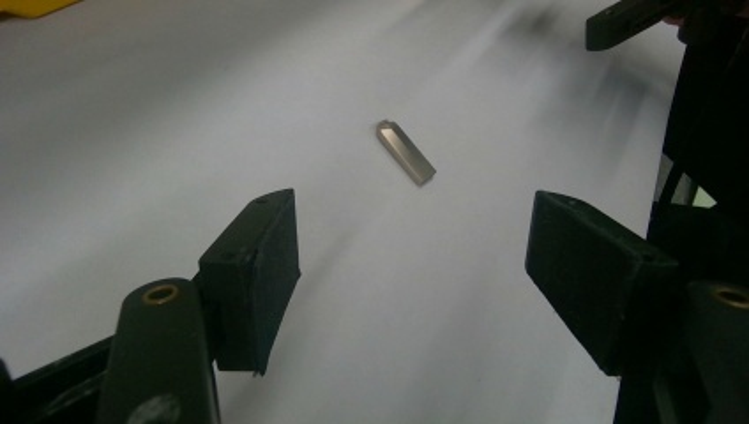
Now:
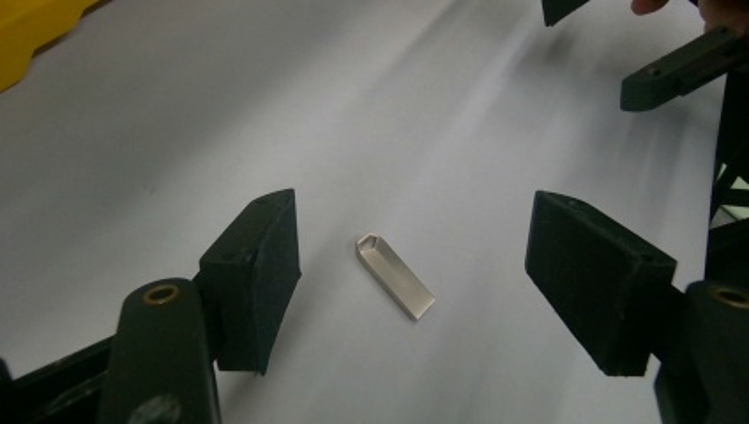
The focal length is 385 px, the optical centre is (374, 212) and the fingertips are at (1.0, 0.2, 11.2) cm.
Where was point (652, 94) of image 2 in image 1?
[609, 34]
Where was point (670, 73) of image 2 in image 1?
[621, 13]
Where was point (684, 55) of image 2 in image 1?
[632, 4]
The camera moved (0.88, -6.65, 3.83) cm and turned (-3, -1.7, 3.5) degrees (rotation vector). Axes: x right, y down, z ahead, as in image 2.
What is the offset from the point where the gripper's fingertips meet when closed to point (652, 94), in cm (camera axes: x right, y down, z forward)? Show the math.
Match in image 1: (609, 34)
Lens distortion: small
Corrected for the turn = (609, 34) rotated by (3, 1.7, -3.5) degrees = (619, -10)
Shift in y = -10 - 94 = -104 px
Pixels from centre = -10 - 212 = -222 px
Depth = (focal length * move down - pixels from centre * move ahead) / shift = (385 * (-6.65) - (-222) * 3.83) / (-104) = (-2560.25 - (-850.26)) / (-104) = -1709.99 / (-104) = 16.4 cm
Right of the camera: about 12.0 cm
Down from the camera: about -5.1 cm
From the fingertips = (right, down, depth) - fingertips = (12.0, -5.1, 16.4) - (1.0, 0.2, 11.2) = (11.0, -5.3, 5.2) cm
Between the fingers? no
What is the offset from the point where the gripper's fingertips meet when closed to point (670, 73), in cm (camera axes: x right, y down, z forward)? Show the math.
Match in image 1: (621, 13)
Lens distortion: small
Corrected for the turn = (621, 13) rotated by (3, 1.7, -3.5) degrees = (631, -34)
Shift in y = -34 - 73 = -107 px
Pixels from centre = -34 - 212 = -246 px
Depth = (focal length * move down - pixels from centre * move ahead) / shift = (385 * (-6.65) - (-246) * 3.83) / (-107) = (-2560.25 - (-942.18)) / (-107) = -1618.07 / (-107) = 15.1 cm
Right of the camera = (x - centre x) * depth / focal length = (670 - 374) * 15.1 / 385 = 11.6 cm
Down from the camera = (y - centre y) * depth / focal length = (73 - 212) * 15.1 / 385 = -5.5 cm
From the fingertips = (right, down, depth) - fingertips = (11.6, -5.5, 15.1) - (1.0, 0.2, 11.2) = (10.6, -5.7, 3.9) cm
Between the fingers? no
